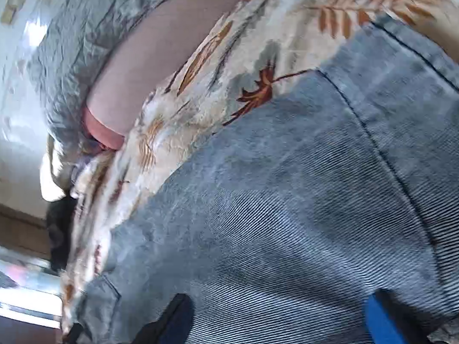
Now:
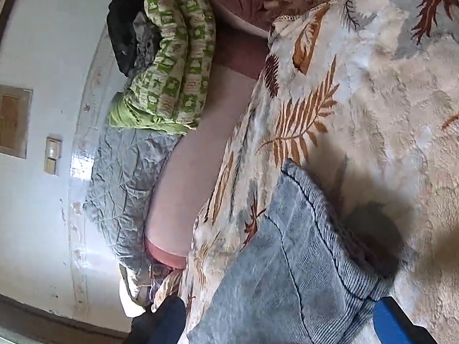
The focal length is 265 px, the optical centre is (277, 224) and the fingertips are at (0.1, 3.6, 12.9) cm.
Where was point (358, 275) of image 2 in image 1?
out of view
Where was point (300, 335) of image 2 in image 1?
[411, 271]
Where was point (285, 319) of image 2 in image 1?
[376, 237]
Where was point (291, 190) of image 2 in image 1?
[382, 49]
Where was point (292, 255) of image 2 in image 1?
[392, 131]
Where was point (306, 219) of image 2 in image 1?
[422, 88]
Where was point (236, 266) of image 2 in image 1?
[227, 134]
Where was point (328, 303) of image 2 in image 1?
out of view
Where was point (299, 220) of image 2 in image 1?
[401, 86]
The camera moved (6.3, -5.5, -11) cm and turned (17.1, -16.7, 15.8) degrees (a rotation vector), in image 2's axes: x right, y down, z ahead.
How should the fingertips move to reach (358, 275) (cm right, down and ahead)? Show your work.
Same point in image 1: out of view, so can't triangulate
Depth by eye ≈ 13.7 cm
Right of the camera ≈ 4.4 cm
Down from the camera ≈ 2.8 cm
From the fingertips = (right, down, depth) - fingertips = (4.4, 2.8, 13.7) - (0.1, 3.6, 12.9) = (4.3, -0.8, 0.8) cm
Would the fingertips close on that exact spot? maybe
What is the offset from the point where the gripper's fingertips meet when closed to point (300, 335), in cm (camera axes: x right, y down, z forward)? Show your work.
Same point in image 1: (411, 271)
Lens distortion: large, but it has little effect on this depth
Corrected for the turn = (411, 271) rotated by (-17.1, 16.7, -15.8) degrees = (574, 316)
Disparity in x = 574 - 300 = 274 px
Pixels from centre = 574 - 277 = 297 px
Depth = (focal length * move right - pixels from centre * move ahead) / disparity = (265 * 6.3 - 297 * (-11)) / 274 = (1669.5 - (-3267)) / 274 = 4936.5 / 274 = 18.0 cm
Right of the camera ≈ 1.7 cm
Down from the camera ≈ 8.0 cm
From the fingertips = (right, down, depth) - fingertips = (1.7, 8.0, 18.0) - (0.1, 3.6, 12.9) = (1.6, 4.4, 5.1) cm
Would the fingertips close on that exact spot? no
